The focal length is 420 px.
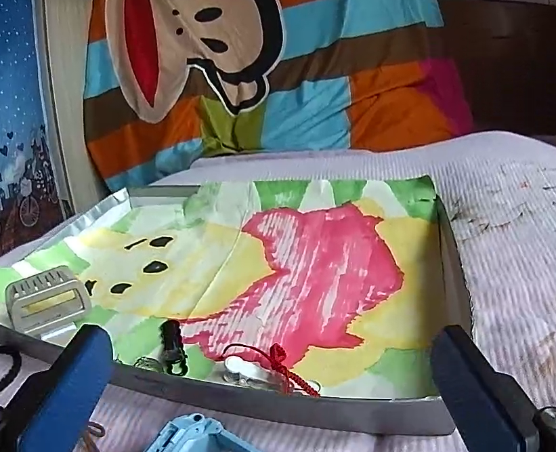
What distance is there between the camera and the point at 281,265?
348mm

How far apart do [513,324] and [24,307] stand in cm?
32.5

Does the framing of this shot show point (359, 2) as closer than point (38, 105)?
No

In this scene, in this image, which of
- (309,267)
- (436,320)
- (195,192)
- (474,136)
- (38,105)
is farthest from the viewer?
(38,105)

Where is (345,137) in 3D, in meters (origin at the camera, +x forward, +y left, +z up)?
(1.198, -0.200, 0.260)

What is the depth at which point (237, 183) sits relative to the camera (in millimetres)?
429

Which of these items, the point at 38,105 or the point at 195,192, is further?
the point at 38,105

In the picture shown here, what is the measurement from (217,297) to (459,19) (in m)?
1.504

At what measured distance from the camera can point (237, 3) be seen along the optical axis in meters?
1.392

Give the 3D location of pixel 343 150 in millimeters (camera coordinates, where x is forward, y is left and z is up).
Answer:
(1169, -187, 216)

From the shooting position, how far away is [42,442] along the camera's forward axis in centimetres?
6.5

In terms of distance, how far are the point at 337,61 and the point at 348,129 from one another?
0.916 feet

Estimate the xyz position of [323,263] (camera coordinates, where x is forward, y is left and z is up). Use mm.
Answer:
(343, -38, -31)

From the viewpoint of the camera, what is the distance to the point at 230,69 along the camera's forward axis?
1.389 meters

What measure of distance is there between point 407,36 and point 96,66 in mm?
1114

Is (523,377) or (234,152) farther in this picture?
(234,152)

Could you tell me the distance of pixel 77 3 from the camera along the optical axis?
123.3 centimetres

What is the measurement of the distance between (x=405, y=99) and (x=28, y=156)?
1.149 metres

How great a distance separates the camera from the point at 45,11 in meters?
1.104

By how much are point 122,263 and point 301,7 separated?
1309 millimetres

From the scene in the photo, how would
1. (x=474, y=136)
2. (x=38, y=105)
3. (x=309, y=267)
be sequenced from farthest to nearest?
(x=38, y=105)
(x=474, y=136)
(x=309, y=267)

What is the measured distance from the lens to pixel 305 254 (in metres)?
0.356

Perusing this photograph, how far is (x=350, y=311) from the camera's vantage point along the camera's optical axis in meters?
0.285
